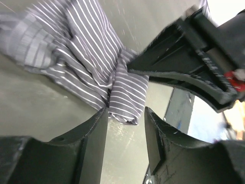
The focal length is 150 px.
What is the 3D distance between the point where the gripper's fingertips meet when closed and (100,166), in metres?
0.05

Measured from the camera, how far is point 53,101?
0.491ft

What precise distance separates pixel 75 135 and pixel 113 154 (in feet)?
0.46

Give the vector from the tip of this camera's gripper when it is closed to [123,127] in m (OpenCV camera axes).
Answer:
(-0.002, 0.033, 0.071)

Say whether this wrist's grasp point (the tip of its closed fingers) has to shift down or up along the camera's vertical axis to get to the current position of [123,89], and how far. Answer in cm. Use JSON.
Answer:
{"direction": "up", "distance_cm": 2.2}

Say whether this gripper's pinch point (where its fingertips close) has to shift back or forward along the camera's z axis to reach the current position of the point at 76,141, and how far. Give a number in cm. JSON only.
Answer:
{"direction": "back", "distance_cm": 8.0}

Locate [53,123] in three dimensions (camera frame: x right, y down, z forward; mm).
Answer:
(-71, 31, 149)

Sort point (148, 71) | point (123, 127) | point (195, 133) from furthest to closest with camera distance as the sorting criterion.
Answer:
point (195, 133) > point (123, 127) > point (148, 71)

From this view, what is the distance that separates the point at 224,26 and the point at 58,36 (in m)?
0.16

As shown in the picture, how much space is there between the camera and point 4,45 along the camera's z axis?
0.380ft

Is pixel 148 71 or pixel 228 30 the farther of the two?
pixel 148 71

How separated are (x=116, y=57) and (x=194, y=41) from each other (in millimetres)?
92

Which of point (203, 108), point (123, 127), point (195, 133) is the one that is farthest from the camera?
point (203, 108)

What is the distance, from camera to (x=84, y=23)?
0.506 feet

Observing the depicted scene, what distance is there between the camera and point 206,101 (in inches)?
6.76

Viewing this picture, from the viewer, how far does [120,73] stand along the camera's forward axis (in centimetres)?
18.7

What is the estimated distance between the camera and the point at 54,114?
15.0cm

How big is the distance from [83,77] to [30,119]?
0.06 metres

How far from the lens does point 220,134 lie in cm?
62.8

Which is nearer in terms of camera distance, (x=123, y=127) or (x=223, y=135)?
(x=123, y=127)

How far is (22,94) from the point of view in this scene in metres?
0.13

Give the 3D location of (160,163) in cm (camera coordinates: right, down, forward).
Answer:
(2.0, 4.0, 8.3)

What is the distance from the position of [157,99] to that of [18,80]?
0.23 metres

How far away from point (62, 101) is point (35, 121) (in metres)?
0.03

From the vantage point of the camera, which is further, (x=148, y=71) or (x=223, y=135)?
(x=223, y=135)

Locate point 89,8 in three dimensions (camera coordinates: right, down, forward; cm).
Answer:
(-3.7, -8.9, 15.7)

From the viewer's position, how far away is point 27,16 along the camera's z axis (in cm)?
12.4
